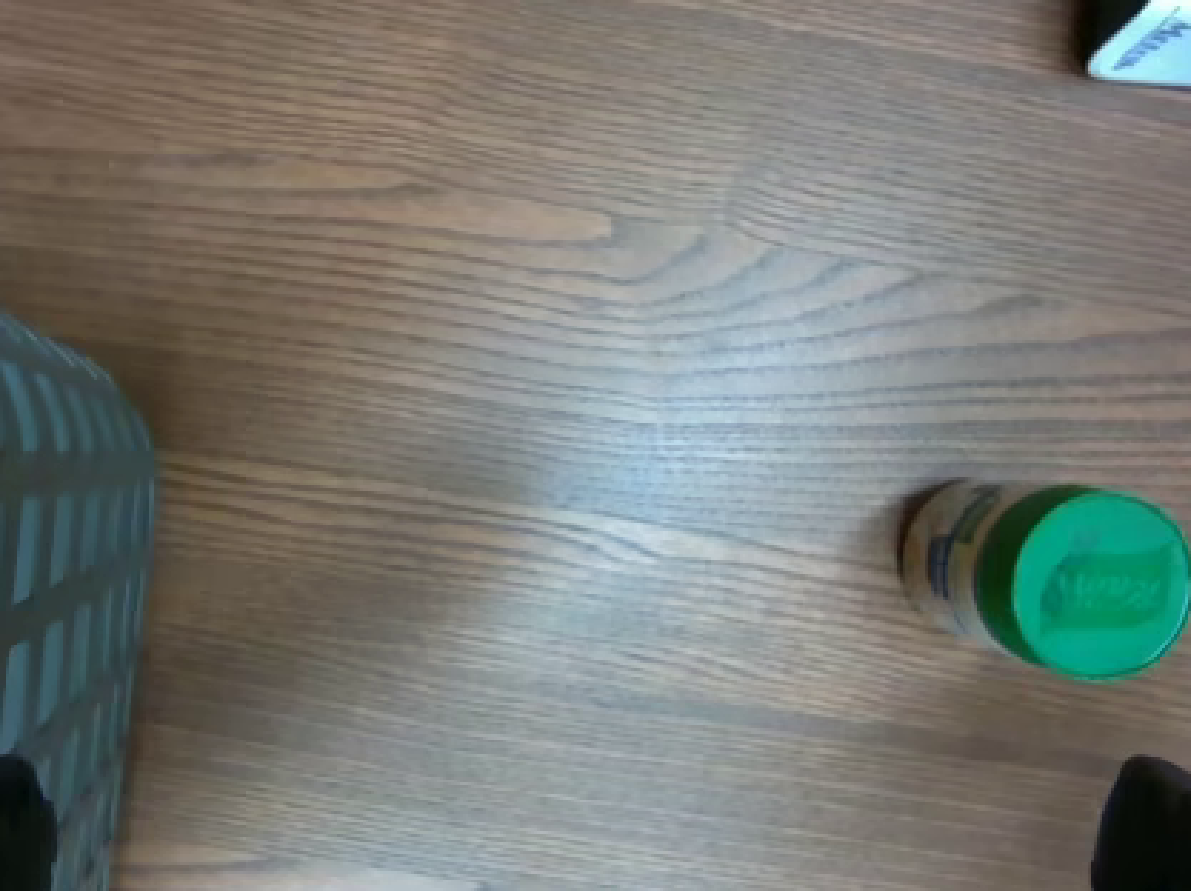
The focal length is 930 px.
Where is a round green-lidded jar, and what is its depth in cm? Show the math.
Pixel: (1043, 566)
Opposite edges: (1032, 661), (1063, 486)
Size in pixels = sqrt((1063 - 1032)**2 + (661 - 486)**2) = 178 px
Physical size ~ 5.8 cm
Depth = focal length * physical size / size in pixels = 930 * 5.8 / 178 = 30.3 cm
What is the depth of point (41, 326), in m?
0.370
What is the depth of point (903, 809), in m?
0.401
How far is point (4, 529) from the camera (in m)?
0.200
